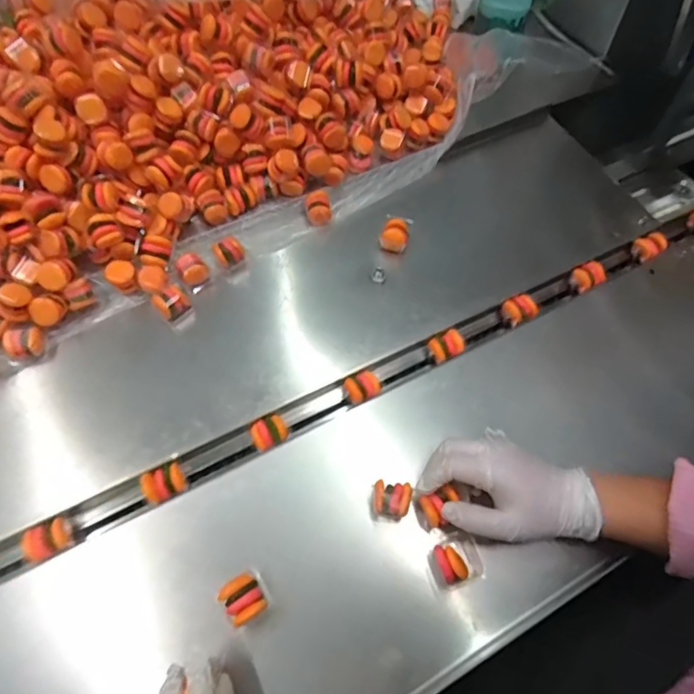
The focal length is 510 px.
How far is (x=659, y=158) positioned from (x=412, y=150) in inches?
14.68

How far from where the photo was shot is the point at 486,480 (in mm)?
417

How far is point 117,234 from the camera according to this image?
21.03 inches

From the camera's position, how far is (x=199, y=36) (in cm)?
59.5

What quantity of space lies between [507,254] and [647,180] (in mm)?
216

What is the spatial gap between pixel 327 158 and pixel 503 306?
0.878 ft

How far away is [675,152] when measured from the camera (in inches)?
28.99

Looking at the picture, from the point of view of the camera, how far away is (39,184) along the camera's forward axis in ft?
1.768

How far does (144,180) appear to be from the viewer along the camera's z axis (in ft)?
1.867

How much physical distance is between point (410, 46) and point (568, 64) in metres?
0.236

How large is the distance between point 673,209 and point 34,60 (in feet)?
2.570

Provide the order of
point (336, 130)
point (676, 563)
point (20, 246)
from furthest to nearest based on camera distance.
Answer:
point (336, 130) > point (20, 246) > point (676, 563)

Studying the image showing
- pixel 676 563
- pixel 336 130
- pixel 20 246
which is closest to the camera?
pixel 676 563

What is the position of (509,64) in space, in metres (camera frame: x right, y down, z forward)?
(0.206, -0.359, 0.634)

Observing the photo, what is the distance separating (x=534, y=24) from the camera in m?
0.814

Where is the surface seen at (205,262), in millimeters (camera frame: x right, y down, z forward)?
(-164, -98, 600)

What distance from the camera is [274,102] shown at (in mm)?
576

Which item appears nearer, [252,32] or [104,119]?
[104,119]

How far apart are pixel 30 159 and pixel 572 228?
0.702 m

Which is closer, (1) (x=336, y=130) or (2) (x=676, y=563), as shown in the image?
(2) (x=676, y=563)

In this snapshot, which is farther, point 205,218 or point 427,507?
point 205,218

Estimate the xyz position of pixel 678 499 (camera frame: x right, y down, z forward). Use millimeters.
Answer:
(254, 117, 387)

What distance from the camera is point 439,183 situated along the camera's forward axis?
2.414 feet
